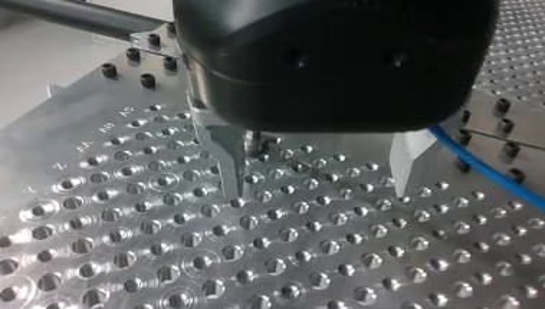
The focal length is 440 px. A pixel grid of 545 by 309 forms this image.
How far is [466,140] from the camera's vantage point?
286mm

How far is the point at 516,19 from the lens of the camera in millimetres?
498

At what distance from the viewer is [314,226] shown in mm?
216

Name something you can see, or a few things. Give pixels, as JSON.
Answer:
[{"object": "cable", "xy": [509, 183]}]

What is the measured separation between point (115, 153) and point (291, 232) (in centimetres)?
11.0

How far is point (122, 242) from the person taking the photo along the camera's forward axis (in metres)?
0.200

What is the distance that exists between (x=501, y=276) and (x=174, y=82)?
23.6 centimetres

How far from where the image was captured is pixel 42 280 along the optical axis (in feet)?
0.597

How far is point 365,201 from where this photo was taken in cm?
23.3

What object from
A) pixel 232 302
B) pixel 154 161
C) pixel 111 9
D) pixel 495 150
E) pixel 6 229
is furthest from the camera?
pixel 111 9

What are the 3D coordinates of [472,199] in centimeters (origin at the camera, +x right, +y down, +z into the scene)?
(11.2, 2.5, 24.3)

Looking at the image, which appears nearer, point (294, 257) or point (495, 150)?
point (294, 257)

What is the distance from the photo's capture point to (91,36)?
1.862 meters

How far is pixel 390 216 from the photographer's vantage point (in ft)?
0.742

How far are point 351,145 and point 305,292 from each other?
0.114 m

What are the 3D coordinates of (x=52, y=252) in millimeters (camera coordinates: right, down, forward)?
(-96, 43, 193)

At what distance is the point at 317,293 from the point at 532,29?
0.441 metres

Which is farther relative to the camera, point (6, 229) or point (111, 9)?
point (111, 9)
